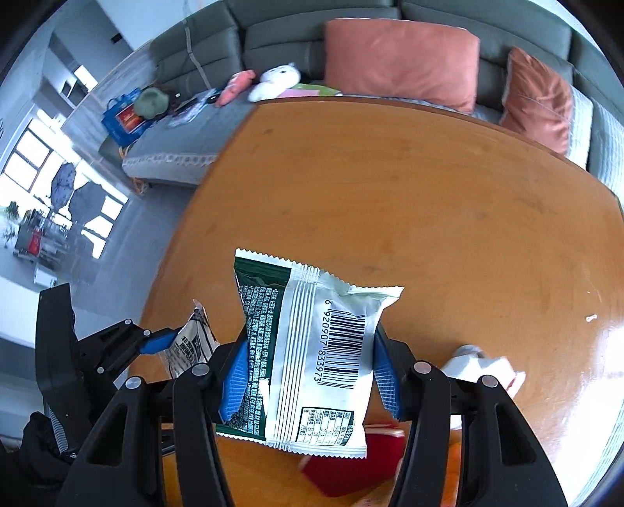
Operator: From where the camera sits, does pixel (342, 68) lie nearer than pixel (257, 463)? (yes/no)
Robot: No
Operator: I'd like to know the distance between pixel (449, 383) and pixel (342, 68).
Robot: 0.90 m
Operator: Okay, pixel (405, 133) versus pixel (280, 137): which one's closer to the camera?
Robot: Pixel (405, 133)
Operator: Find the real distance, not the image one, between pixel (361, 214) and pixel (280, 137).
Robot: 0.18 m
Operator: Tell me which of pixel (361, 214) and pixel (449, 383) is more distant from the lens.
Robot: Pixel (361, 214)
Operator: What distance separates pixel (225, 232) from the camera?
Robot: 0.27 m
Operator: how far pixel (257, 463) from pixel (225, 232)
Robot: 0.26 m
